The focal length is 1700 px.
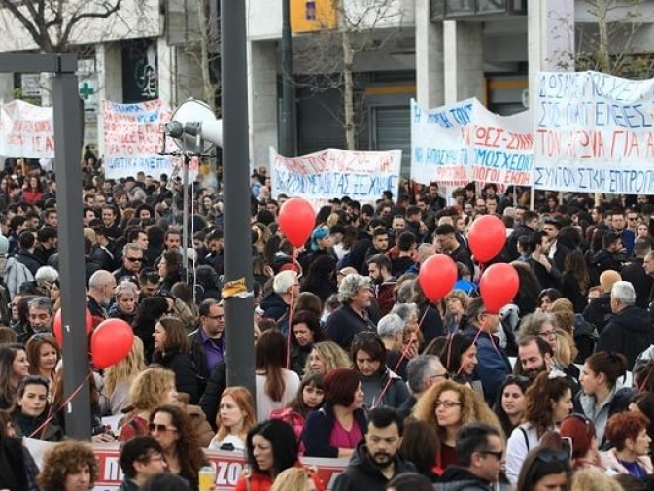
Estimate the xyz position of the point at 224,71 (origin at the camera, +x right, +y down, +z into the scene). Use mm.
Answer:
(-522, -889, 8710)

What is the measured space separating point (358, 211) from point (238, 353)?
534 inches

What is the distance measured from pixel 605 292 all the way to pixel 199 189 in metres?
16.5

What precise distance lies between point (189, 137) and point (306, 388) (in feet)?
14.6

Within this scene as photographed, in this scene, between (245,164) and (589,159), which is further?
(589,159)

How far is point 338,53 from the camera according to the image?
137ft

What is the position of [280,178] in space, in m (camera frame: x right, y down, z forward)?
(-0.69, -0.99, 25.15)

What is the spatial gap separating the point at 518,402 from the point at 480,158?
13.8m

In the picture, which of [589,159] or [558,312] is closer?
[558,312]

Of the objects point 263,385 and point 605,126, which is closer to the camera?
point 263,385

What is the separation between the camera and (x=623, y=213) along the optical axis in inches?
764

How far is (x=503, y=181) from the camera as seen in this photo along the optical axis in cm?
2213

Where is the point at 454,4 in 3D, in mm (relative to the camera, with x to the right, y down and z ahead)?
(2769, -5243, 37070)

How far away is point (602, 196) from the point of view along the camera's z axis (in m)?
25.4

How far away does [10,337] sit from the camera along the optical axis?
10.9m

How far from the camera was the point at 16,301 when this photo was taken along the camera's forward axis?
12.9m

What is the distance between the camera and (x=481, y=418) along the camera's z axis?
328 inches

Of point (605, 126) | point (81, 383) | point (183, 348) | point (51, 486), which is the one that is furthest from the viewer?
point (605, 126)

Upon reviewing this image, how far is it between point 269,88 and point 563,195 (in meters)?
18.6

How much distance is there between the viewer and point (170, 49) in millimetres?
46833

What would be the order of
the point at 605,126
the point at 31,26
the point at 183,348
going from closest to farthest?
the point at 183,348 → the point at 605,126 → the point at 31,26

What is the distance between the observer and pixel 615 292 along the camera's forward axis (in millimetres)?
11990

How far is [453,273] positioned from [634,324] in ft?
4.69
